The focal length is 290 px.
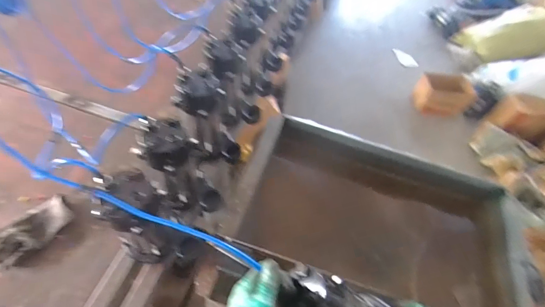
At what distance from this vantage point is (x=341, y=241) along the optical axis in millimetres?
963

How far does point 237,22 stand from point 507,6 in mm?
2382

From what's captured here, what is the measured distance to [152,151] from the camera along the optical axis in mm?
522

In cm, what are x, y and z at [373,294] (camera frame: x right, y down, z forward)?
(20.1, 28.0, 58.2)

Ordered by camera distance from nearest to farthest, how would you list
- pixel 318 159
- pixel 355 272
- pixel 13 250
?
pixel 13 250
pixel 355 272
pixel 318 159

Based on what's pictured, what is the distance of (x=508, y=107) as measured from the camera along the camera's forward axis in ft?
6.02

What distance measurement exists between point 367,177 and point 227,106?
21.20 inches

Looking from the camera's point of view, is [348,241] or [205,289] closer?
[205,289]

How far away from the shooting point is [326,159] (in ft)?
3.19

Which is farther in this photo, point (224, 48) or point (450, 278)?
point (450, 278)

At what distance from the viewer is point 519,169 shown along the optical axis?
5.310 feet

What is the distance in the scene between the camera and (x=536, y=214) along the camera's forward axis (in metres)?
1.43

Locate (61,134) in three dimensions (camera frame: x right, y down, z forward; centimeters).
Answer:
(-45.0, -4.0, 62.3)

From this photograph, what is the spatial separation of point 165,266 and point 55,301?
0.21 meters

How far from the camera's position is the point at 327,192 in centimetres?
98.4

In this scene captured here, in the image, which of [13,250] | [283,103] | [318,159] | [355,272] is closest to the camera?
[13,250]

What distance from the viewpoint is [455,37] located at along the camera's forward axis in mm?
2388

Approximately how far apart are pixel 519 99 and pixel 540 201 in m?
0.77

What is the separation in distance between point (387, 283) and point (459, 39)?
2.33 m

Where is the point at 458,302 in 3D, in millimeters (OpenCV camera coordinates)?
(592, 475, 928)

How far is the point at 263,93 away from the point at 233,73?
8.81 inches

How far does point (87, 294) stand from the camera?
0.58 metres

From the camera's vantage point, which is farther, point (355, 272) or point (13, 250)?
point (355, 272)
